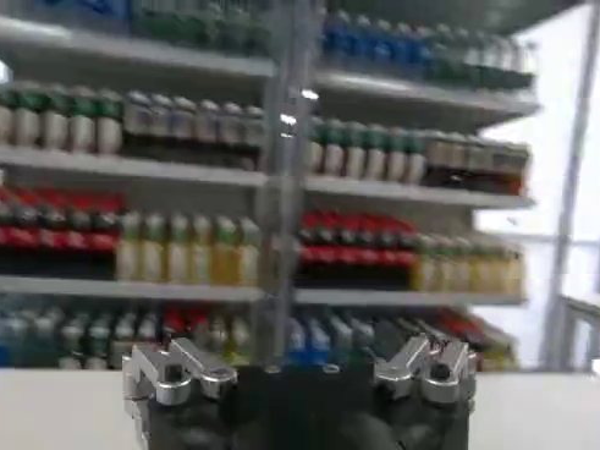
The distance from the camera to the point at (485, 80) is 1.5 meters.
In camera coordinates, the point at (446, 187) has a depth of 1.5 meters.
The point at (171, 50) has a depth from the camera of 1.2 meters.
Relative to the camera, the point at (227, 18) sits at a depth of 1.2 meters.
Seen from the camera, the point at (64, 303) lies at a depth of 1.3 meters.
